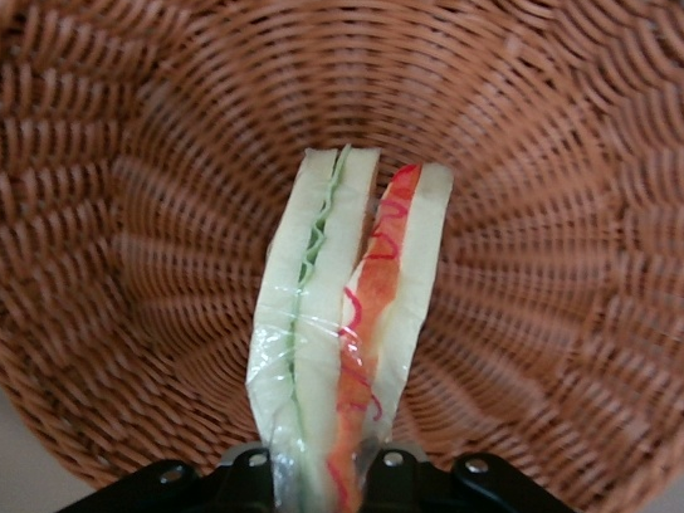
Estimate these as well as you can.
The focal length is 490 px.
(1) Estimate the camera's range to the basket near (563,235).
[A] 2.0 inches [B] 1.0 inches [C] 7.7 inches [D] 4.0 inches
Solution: [C]
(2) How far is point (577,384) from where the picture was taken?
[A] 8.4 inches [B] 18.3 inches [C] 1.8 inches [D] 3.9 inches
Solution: [A]
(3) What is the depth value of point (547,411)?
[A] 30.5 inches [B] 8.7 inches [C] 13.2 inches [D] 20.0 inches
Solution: [B]
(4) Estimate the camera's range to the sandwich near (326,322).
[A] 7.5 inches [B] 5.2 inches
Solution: [B]
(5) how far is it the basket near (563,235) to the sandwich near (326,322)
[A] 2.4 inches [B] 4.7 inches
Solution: [B]
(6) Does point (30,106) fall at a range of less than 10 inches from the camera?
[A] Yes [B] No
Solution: [A]
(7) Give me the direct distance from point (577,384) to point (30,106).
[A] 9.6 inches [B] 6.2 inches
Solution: [A]
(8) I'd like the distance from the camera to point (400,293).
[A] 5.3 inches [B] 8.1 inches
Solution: [A]
